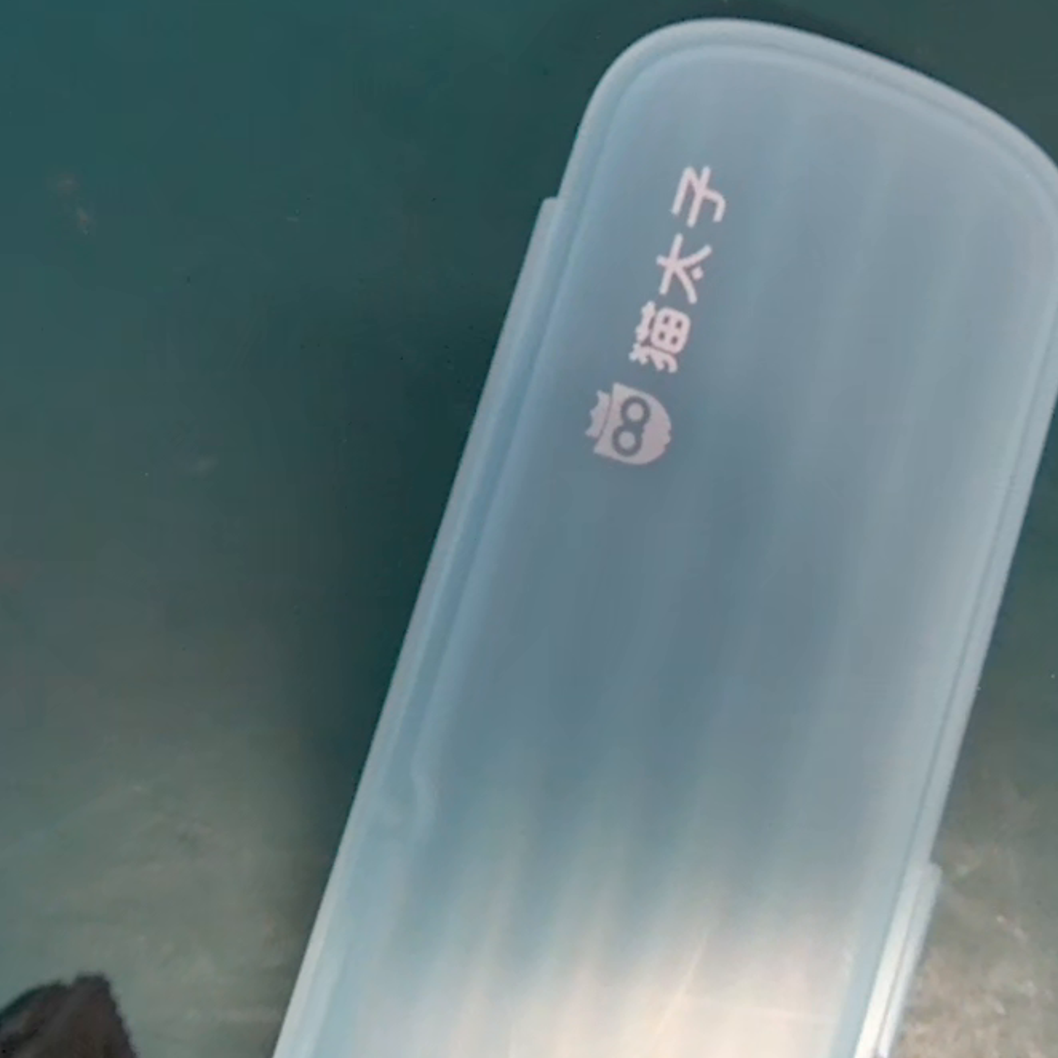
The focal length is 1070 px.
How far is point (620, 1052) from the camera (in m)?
0.151
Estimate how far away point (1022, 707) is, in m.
0.158
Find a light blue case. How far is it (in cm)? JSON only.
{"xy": [721, 611], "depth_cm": 15.4}
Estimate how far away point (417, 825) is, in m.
0.150
